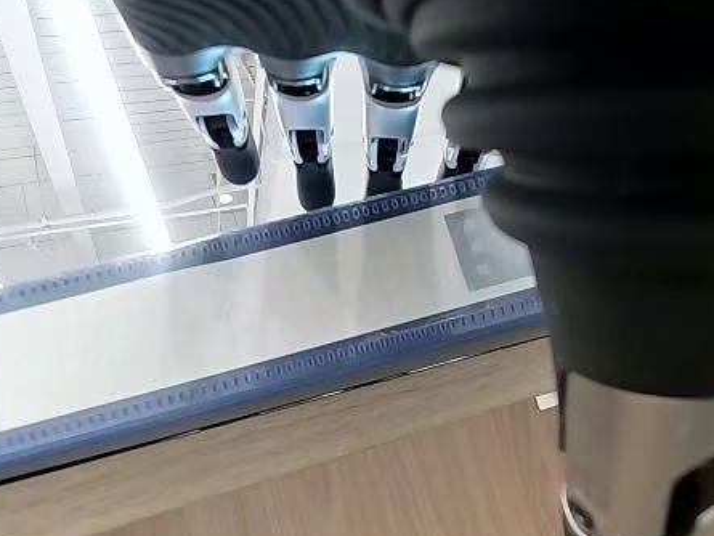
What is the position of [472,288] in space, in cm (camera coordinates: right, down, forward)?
(2.8, 0.5, 12.4)

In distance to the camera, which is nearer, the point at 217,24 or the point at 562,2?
the point at 562,2

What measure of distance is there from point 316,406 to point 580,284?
8.1 cm

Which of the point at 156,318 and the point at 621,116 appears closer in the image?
the point at 621,116

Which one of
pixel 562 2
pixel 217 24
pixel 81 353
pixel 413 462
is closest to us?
pixel 562 2

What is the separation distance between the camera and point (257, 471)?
12.5cm

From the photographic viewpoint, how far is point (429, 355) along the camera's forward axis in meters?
0.120

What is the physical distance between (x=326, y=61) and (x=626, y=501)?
101 mm

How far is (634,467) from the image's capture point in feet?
0.227

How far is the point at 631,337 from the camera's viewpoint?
0.062m

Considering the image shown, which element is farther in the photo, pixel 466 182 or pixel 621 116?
pixel 466 182

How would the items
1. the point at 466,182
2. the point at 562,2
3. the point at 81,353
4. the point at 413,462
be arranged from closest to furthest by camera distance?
the point at 562,2, the point at 81,353, the point at 466,182, the point at 413,462

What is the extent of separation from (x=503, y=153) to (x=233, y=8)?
1.93 inches

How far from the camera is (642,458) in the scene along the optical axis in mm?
68

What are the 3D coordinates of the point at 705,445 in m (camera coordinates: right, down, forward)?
(0.046, 0.024, 0.066)

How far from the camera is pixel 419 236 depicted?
12.7 centimetres

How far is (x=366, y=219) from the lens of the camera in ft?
0.419

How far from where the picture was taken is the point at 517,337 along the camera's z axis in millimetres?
127

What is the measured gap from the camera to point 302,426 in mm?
126

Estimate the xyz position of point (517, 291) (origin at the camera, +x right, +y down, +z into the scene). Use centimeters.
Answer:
(4.0, 0.6, 12.7)

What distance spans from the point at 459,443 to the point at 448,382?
325 mm

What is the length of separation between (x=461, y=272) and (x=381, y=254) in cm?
2.0

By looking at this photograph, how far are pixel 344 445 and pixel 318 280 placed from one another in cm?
4.4
